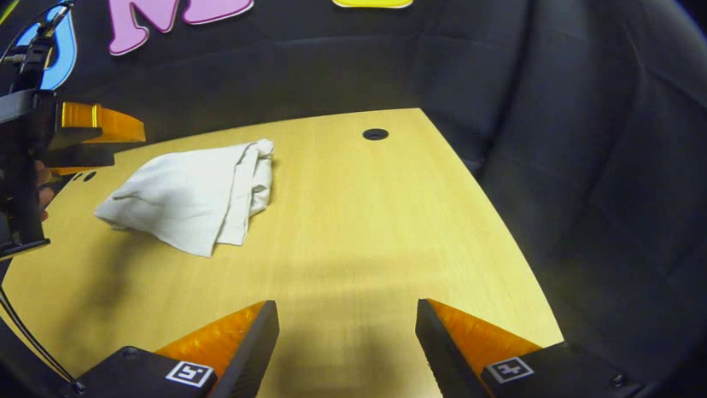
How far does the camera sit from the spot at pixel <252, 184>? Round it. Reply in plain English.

Depth: 16 in.

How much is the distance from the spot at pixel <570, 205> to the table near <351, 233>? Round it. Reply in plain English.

Somewhere around 21 in.

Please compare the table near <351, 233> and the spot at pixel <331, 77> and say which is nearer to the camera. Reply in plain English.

The nearer one is the table near <351, 233>.

